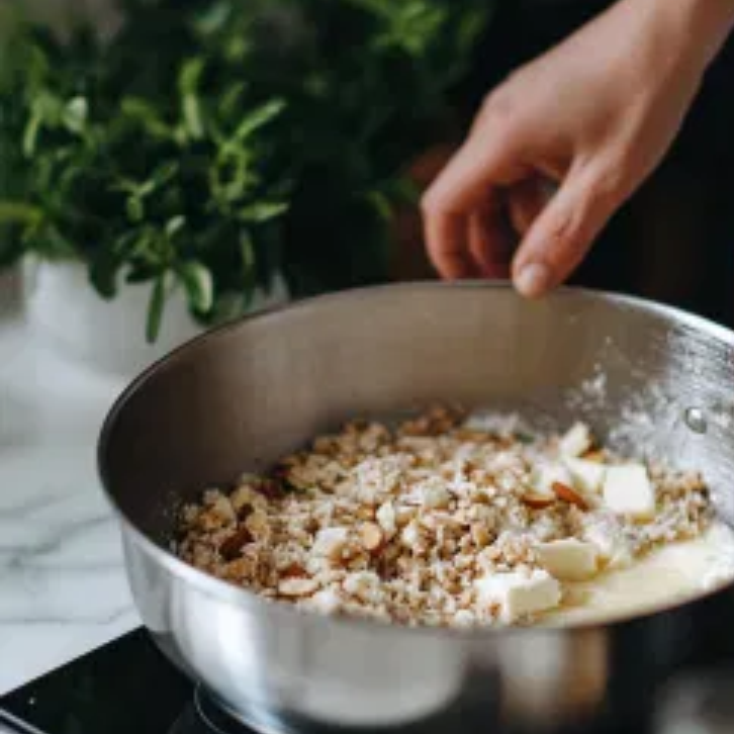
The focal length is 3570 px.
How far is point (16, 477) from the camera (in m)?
1.407
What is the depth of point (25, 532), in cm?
136.5
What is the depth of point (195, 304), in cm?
142.4
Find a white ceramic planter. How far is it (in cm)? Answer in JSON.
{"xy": [107, 319], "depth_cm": 146.3}
